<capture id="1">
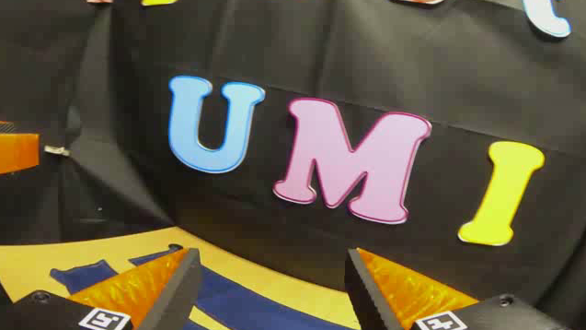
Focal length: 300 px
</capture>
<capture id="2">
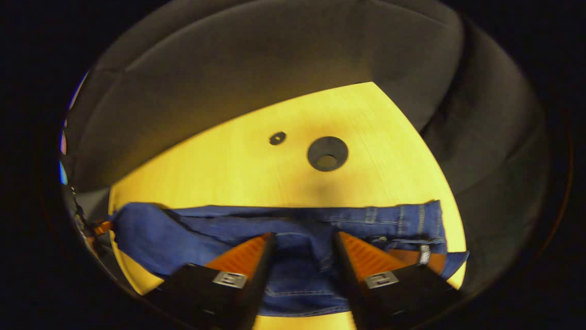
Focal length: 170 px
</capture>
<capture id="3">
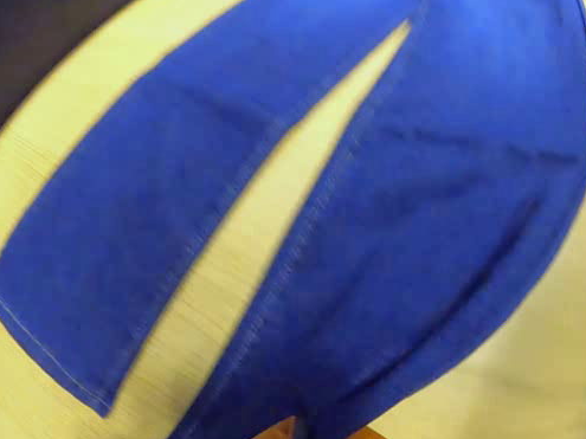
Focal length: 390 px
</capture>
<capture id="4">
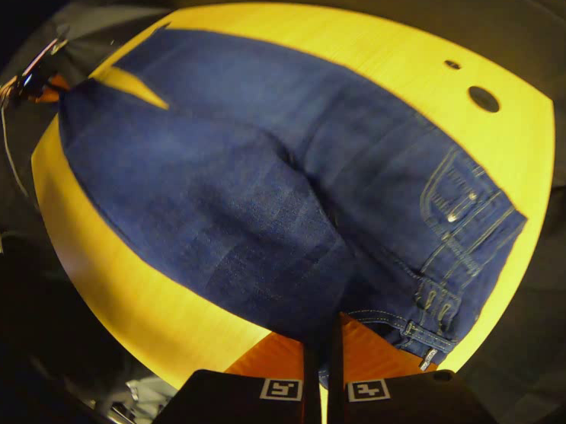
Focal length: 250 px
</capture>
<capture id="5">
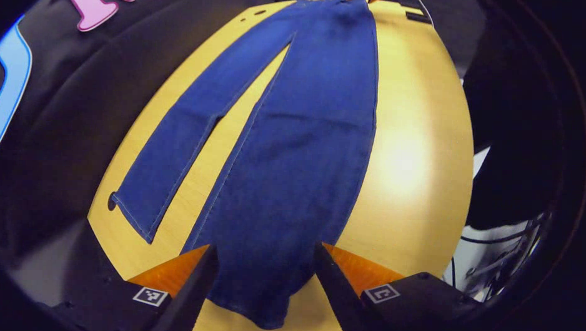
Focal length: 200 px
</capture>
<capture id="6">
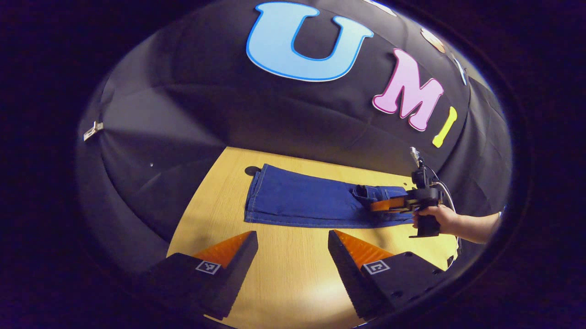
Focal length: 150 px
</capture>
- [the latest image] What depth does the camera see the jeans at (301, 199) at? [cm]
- From the lens, the jeans at (301, 199) are about 40.5 centimeters away.
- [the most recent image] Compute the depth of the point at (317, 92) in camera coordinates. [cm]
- In camera coordinates, the point at (317, 92) has a depth of 34.3 centimeters.
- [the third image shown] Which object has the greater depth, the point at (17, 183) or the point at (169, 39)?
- Ranking the point at (17, 183) and the point at (169, 39) by depth, the farther comes out as the point at (169, 39).
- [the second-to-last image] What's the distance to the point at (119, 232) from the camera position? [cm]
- The picture puts the point at (119, 232) at a depth of 27.8 centimeters.
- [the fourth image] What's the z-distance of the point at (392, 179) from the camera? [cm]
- From where the picture was taken, the point at (392, 179) is about 22.9 centimeters away.
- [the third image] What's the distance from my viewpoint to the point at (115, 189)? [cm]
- The z-distance from the camera to the point at (115, 189) is 27.4 centimeters.
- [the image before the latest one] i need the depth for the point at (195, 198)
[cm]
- The picture puts the point at (195, 198) at a depth of 27.8 centimeters.
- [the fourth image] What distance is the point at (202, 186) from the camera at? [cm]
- The point at (202, 186) lies at roughly 23.9 centimeters from the camera.
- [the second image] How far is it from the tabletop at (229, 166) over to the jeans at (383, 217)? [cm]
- The direct distance between the tabletop at (229, 166) and the jeans at (383, 217) works out to 24.6 centimeters.
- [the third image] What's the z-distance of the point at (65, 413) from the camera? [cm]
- The distance from the camera to the point at (65, 413) comes out to 21.4 centimeters.
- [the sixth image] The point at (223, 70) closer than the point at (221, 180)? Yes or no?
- Yes.
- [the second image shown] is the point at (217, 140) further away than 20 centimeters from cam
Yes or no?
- Yes.
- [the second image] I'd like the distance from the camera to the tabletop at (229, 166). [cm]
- Seen from the camera, the tabletop at (229, 166) lies at a depth of 26.7 centimeters.
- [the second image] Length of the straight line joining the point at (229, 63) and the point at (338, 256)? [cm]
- From the point at (229, 63) to the point at (338, 256) it is 28.5 centimeters.
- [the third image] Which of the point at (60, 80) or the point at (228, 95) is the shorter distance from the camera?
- Of the point at (60, 80) and the point at (228, 95), the shallower in depth is the point at (228, 95).
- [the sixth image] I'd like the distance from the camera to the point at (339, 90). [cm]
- Measured from the camera, the point at (339, 90) is 33.8 centimeters away.
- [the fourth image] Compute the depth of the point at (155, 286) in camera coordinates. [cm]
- From the lens, the point at (155, 286) is about 27.1 centimeters away.
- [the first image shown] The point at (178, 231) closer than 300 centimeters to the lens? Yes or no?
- Yes.
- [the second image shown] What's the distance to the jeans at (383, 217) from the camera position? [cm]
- The z-distance from the camera to the jeans at (383, 217) is 15.1 centimeters.
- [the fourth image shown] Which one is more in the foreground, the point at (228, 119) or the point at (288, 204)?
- Of the point at (228, 119) and the point at (288, 204), the shallower in depth is the point at (288, 204).
